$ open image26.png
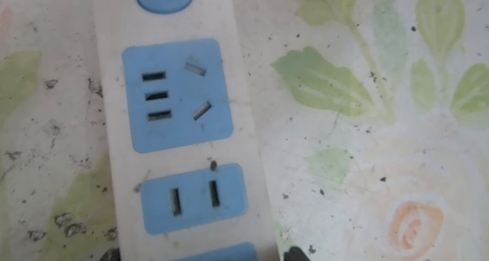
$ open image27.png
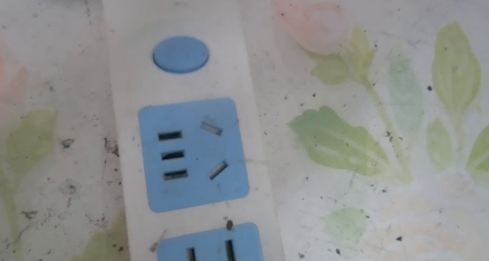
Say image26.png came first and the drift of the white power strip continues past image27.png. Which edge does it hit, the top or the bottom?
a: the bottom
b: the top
a

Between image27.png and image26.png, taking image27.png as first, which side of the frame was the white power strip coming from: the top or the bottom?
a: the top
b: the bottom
b

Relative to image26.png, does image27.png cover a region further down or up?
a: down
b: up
b

